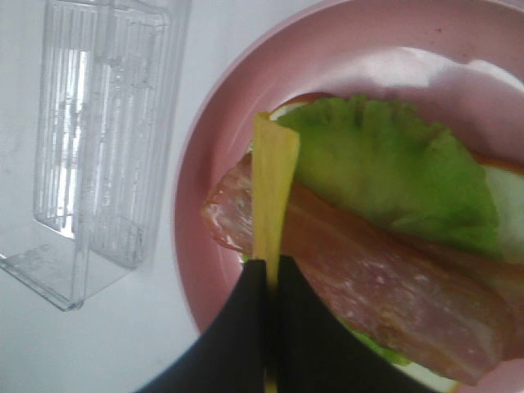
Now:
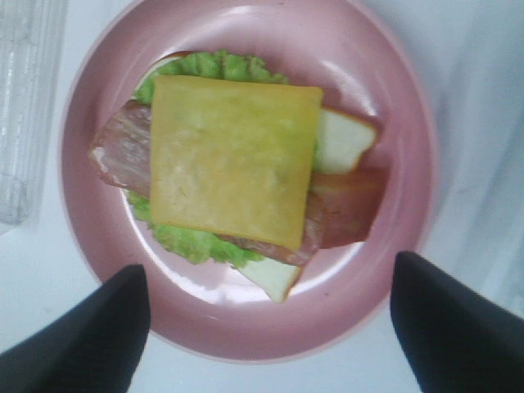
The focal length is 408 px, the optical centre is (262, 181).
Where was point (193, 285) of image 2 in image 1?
hidden
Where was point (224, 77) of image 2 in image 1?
[362, 128]
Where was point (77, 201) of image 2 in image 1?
[189, 259]
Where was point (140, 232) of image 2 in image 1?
hidden
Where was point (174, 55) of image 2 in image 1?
[301, 99]
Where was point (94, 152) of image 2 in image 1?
[208, 210]
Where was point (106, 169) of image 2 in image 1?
[219, 229]
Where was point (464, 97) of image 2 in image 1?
out of view
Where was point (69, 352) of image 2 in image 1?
on the gripper
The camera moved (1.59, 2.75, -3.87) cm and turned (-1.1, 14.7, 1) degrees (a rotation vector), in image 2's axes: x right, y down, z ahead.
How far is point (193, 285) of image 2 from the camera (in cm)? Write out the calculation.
In image 1: hidden, so can't triangulate
Estimated depth ≈ 25.6 cm
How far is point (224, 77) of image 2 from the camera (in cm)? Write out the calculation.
In image 1: (362, 128)
Lens distortion: small
Corrected for the turn = (362, 128) rotated by (1.1, -14.7, -1) degrees = (255, 121)
Disparity in y = 121 - 77 = 44 px
Pixels from centre = 121 - 181 = -60 px
Depth = (focal length * move down - pixels from centre * move ahead) / disparity = (408 * 2.75 - (-60) * (-3.87)) / 44 = (1122 - 232.2) / 44 = 889.8 / 44 = 20.2 cm
